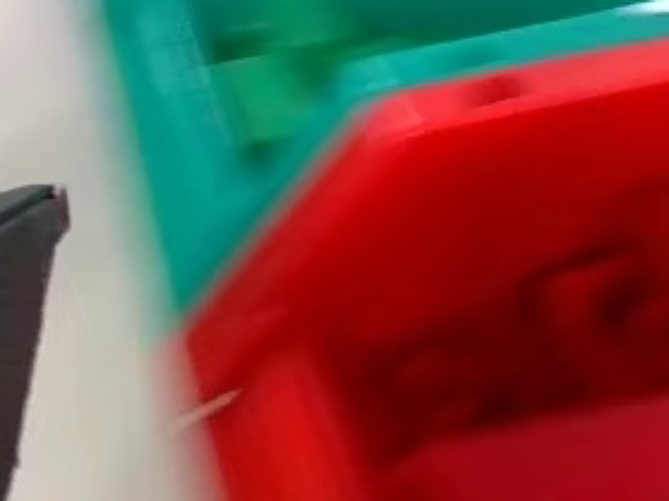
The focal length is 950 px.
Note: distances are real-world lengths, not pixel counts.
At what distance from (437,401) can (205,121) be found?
75 mm

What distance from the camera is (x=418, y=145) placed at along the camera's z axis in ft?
0.478

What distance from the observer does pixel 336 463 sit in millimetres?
145

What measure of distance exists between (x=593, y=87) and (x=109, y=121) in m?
0.165

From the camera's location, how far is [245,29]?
25.2 cm

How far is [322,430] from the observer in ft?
0.489

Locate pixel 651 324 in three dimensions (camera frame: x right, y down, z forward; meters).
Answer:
(0.058, 0.013, 0.174)

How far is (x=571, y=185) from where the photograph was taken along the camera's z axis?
0.529 feet

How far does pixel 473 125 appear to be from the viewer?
0.479ft

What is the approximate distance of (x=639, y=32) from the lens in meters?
0.160

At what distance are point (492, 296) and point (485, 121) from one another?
0.040 m

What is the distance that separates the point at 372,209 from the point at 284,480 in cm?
4.4

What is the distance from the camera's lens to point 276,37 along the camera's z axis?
0.815 ft

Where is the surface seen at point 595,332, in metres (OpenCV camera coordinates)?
(0.048, 0.015, 0.176)

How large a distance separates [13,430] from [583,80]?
0.104 metres

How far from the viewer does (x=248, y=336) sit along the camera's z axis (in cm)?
16.1

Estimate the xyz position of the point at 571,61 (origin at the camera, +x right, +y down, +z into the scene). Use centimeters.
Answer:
(4.0, -3.2, 15.5)

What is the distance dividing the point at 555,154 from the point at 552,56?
1.7 cm
